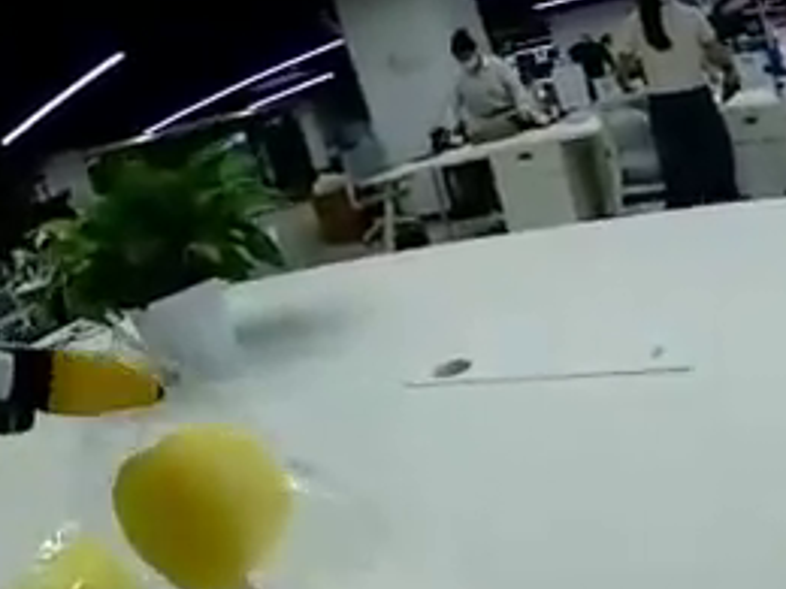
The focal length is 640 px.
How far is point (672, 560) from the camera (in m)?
0.308
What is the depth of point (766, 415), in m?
0.391
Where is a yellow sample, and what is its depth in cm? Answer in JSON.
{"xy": [198, 505], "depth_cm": 25.6}
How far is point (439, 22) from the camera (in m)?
4.886
